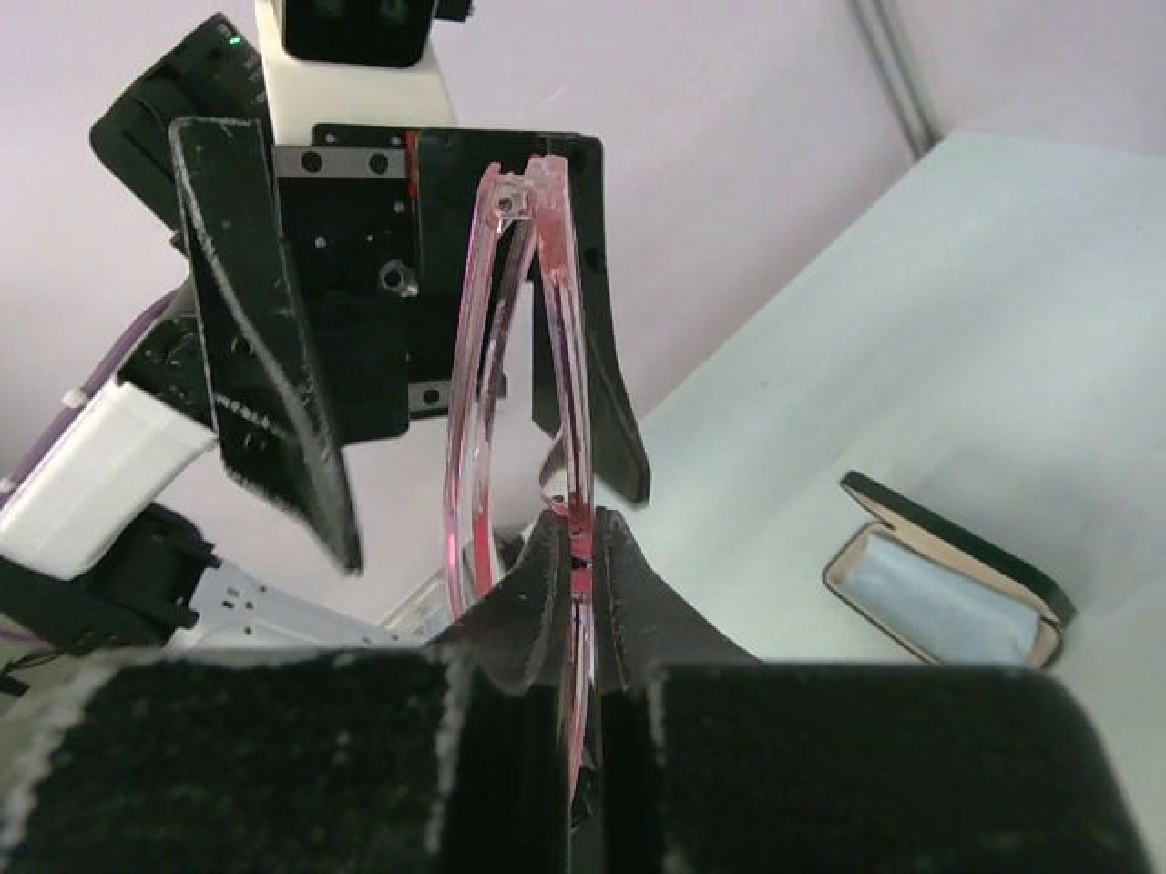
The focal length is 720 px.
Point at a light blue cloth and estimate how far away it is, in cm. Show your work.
Location: (966, 623)
Edge pixels: (850, 570), (1028, 654)
Apparent span = √((1028 − 850)² + (654 − 570)²) = 197 px
Actual span ≈ 13.9 cm
Distance from the camera = focal length × actual span ÷ apparent span = 720 × 13.9 ÷ 197 = 50.8 cm
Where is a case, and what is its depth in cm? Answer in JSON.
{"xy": [933, 538], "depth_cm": 47.1}
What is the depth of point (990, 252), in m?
0.677
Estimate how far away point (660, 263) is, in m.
0.827
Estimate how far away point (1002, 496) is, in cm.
53.3
